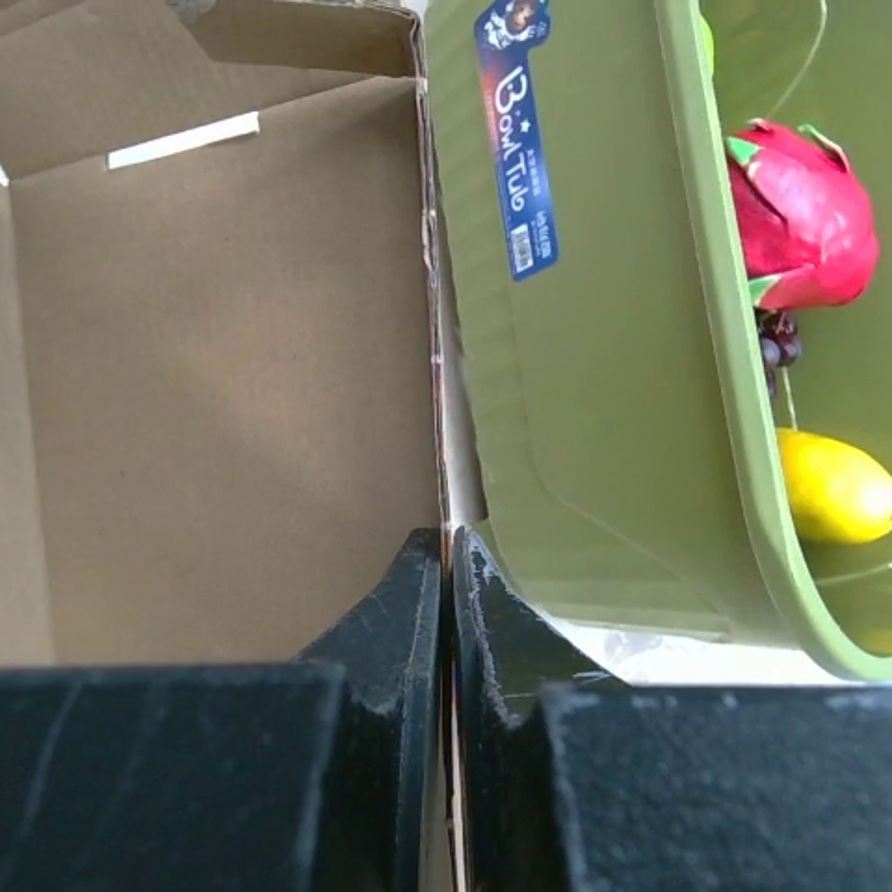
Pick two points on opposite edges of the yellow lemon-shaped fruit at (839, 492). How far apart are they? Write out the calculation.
True size ≈ 5.5 cm
Edges: (839, 443), (839, 543)
Size in the image = 543 − 443 = 100 px
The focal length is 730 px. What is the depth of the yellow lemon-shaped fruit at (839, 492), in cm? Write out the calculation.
Depth = focal length × true size ÷ size in the image = 730 × 5.5 ÷ 100 = 40.1 cm
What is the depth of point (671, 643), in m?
0.46
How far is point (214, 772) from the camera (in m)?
0.03
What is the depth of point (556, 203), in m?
0.29
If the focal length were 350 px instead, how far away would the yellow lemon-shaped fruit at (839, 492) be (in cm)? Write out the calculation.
Depth = focal length × true size ÷ size in the image = 350 × 5.5 ÷ 100 = 19.2 cm
